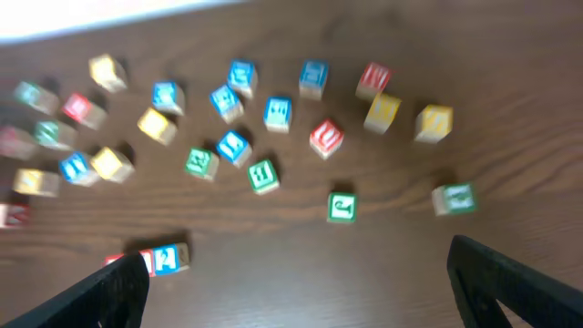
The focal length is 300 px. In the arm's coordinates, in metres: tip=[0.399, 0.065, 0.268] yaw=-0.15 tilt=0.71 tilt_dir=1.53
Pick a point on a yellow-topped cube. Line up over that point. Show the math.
Yellow-topped cube: pixel (385, 104)
Spot straight below the gripper: (310, 253)
Error right in the picture ≈ 0.094 m
Error up in the picture ≈ 0.175 m
Picture right, in the arm's axes = (cos(yaw), sin(yaw)) = (cos(-0.15), sin(-0.15)) = (0.989, -0.149)
Picture up, in the arm's axes = (-sin(yaw), cos(yaw)) = (0.149, 0.989)
Move = error right × picture right + error up × picture up = 0.094 × (0.989, -0.149) + 0.175 × (0.149, 0.989) = (0.119, 0.159) m
Goal = tip + move = (0.399, 0.065) + (0.119, 0.159) = (0.518, 0.224) m
Length of the move = √(0.119² + 0.159²) = 0.199 m
Lined up to begin with (within 0.02 m)? 0.199 ≥ 0.02, so no
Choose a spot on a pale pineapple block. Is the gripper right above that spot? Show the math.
Pale pineapple block: pixel (35, 181)
Spot straight below the gripper: (310, 253)
Error right in the picture ≈ -0.358 m
Error up in the picture ≈ 0.085 m
Picture right, in the arm's axes = (cos(yaw), sin(yaw)) = (cos(-0.15), sin(-0.15)) = (0.989, -0.149)
Picture up, in the arm's axes = (-sin(yaw), cos(yaw)) = (0.149, 0.989)
Move = error right × picture right + error up × picture up = -0.358 × (0.989, -0.149) + 0.085 × (0.149, 0.989) = (-0.341, 0.137) m
Goal = tip + move = (0.399, 0.065) + (-0.341, 0.137) = (0.058, 0.202) m
Length of the move = √((-0.341)² + 0.137²) = 0.367 m
Lined up (within 0.02 m)? 0.367 ≥ 0.02, so no
